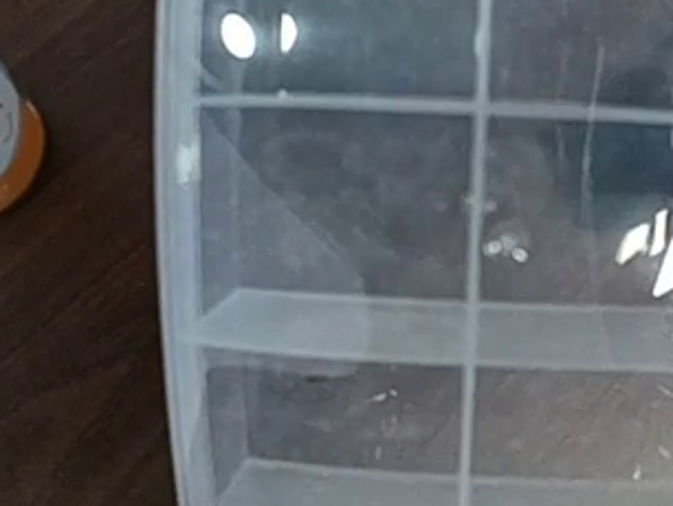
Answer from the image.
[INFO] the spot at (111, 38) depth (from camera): 27.8 cm.
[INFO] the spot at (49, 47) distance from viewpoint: 27.8 cm.
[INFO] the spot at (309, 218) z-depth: 8.3 cm.
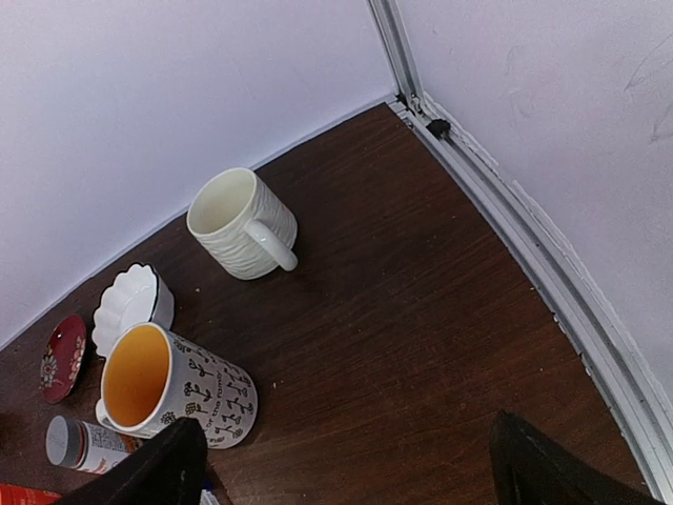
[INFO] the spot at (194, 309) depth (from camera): 40.5 cm.
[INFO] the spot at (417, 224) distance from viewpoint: 35.7 cm.
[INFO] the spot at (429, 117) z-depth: 47.6 cm.
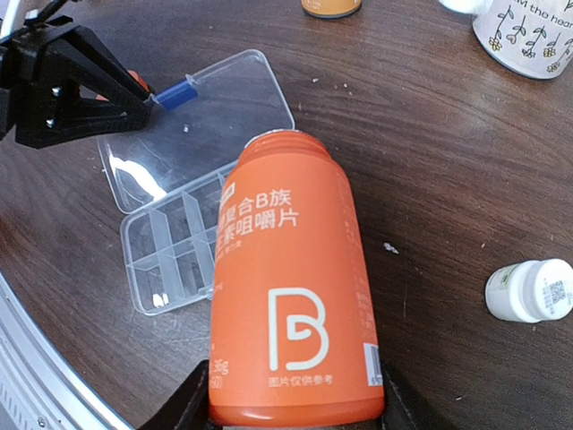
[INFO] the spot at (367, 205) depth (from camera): 16.6 cm.
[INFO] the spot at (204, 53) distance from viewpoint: 23.2 cm.
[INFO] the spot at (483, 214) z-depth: 15.0 cm.
